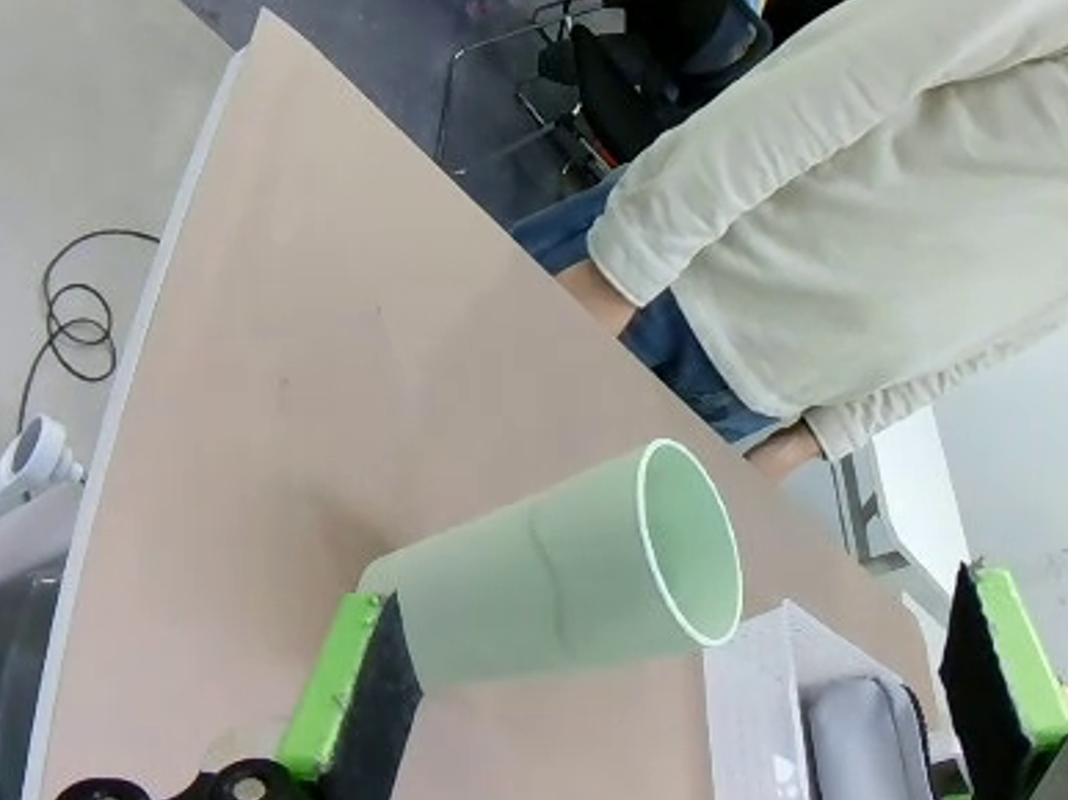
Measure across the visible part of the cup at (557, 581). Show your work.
True size ≈ 7.6 cm
Edges: (523, 501), (595, 668)
Apparent size = sqrt((595 - 523)^2 + (668 - 501)^2) = 182 px
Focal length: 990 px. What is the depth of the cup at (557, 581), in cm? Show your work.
Distance = focal length * true size / apparent size = 990 * 7.6 / 182 = 41.3 cm
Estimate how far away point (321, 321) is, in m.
0.491
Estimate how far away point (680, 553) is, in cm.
44.0
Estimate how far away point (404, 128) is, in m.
2.306
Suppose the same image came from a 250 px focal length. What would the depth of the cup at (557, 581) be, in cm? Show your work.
Distance = focal length * true size / apparent size = 250 * 7.6 / 182 = 10.4 cm
